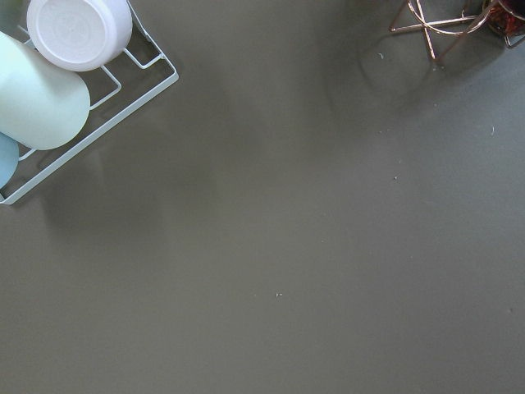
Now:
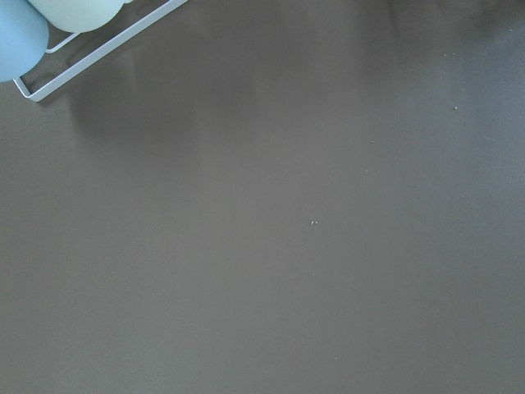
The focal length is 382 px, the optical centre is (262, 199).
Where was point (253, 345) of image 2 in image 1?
out of view
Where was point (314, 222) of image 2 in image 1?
[279, 295]
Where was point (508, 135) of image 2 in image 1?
[445, 198]
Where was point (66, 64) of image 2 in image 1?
[38, 167]
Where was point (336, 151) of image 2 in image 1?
[293, 226]
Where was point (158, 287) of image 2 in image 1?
[135, 373]
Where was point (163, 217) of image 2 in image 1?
[136, 304]
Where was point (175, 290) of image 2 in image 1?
[152, 374]
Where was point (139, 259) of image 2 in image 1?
[115, 347]
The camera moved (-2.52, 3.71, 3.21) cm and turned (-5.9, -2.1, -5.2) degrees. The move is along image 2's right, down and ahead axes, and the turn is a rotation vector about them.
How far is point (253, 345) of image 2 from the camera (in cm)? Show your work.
In image 1: out of view, so can't triangulate
Depth by eye ≈ 36.7 cm
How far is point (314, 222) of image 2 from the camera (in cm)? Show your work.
In image 1: (279, 295)
Lens distortion: small
With the camera's turn undone = (279, 295) rotated by (5.9, 2.1, 5.2) degrees = (286, 256)
Disparity in y = 256 - 222 = 34 px
Pixels from centre = 256 - 199 = 57 px
Depth = (focal length * move down - pixels from centre * move ahead) / disparity = (382 * 3.71 - 57 * 3.21) / 34 = (1417.22 - 182.97) / 34 = 1234.25 / 34 = 36.3 cm
